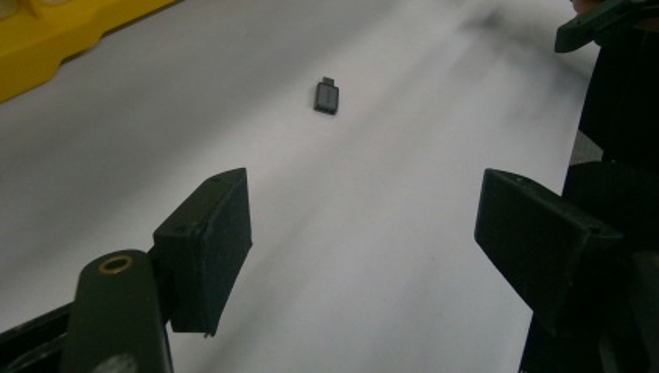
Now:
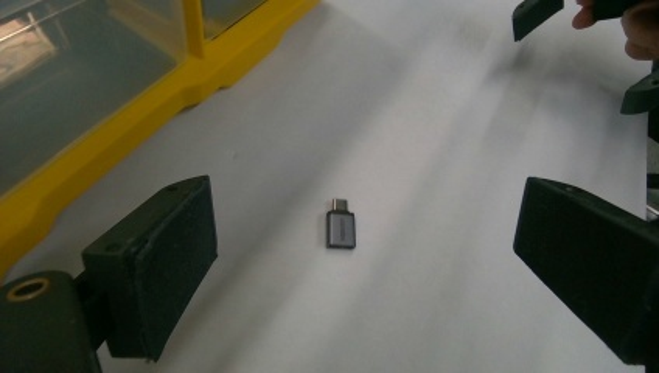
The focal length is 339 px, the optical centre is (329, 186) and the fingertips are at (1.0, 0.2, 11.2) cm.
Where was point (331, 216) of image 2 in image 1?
[320, 86]
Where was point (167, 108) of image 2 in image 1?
out of view
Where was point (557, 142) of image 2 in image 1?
[510, 85]
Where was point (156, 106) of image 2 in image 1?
out of view
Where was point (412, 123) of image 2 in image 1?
[394, 44]
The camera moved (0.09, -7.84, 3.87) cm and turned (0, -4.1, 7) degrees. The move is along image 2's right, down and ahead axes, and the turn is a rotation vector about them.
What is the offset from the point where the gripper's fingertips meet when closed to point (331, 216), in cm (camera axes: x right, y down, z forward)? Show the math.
Same point in image 1: (320, 86)
Lens distortion: small
With the camera's turn undone = (320, 86) rotated by (0, 4.1, -7) degrees = (332, 86)
Disparity in y = 86 - 216 = -130 px
Pixels from centre = 86 - 186 = -100 px
Depth = (focal length * move down - pixels from centre * move ahead) / disparity = (339 * (-7.84) - (-100) * 3.87) / (-130) = (-2657.76 - (-387)) / (-130) = -2270.76 / (-130) = 17.5 cm
Right of the camera = (x - centre x) * depth / focal length = (331 - 329) * 17.5 / 339 = 0.1 cm
Down from the camera = (y - centre y) * depth / focal length = (216 - 186) * 17.5 / 339 = 1.5 cm
Offset = (right, down, depth) - fingertips = (0.1, 1.5, 17.5) - (1.0, 0.2, 11.2) = (-0.9, 1.3, 6.3) cm
Between the fingers? no
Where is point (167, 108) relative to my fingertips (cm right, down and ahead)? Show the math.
Same point in image 1: out of view, so can't triangulate
Depth ≈ 16.5 cm
Right of the camera ≈ -8.0 cm
Down from the camera ≈ -3.9 cm
Offset = (right, down, depth) - fingertips = (-8.0, -3.9, 16.5) - (1.0, 0.2, 11.2) = (-9.0, -4.1, 5.3) cm
Between the fingers? no
